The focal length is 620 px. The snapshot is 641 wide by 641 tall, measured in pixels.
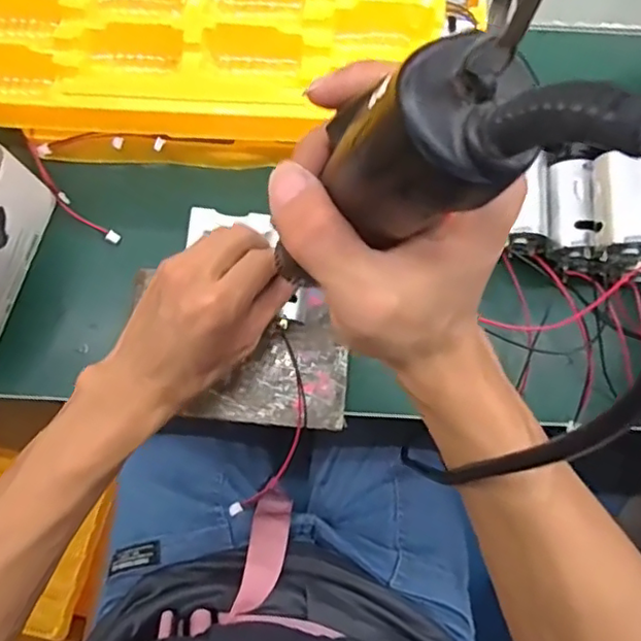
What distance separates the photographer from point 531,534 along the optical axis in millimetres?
253

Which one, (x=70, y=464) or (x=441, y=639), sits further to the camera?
(x=441, y=639)

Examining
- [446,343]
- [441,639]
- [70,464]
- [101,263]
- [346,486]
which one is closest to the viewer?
[446,343]

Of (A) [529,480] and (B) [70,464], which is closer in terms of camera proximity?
(A) [529,480]

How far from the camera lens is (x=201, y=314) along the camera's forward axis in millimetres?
312

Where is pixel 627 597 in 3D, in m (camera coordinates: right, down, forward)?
(0.126, 0.114, 0.261)

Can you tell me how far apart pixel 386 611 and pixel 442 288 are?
0.404 m

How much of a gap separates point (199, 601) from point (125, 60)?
0.408 meters

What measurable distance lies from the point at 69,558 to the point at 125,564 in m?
0.424

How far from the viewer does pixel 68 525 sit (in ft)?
1.113

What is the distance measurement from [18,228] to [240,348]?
17.2 cm

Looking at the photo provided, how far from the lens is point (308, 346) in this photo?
0.426 metres

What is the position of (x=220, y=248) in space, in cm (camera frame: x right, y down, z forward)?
(-5.4, -3.8, 33.1)

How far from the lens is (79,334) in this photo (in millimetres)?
449

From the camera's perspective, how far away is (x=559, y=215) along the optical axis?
1.293 ft

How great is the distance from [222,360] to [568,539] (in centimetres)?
19.0

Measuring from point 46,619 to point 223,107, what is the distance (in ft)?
2.608

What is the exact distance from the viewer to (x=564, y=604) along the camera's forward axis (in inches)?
10.08

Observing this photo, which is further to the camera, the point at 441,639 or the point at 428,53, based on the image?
the point at 441,639

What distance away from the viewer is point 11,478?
33.0cm

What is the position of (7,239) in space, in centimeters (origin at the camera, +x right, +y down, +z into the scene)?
(-19.6, -5.1, 38.4)

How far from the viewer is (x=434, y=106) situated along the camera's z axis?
135 millimetres

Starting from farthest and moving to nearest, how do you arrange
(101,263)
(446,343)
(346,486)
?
(346,486) > (101,263) > (446,343)
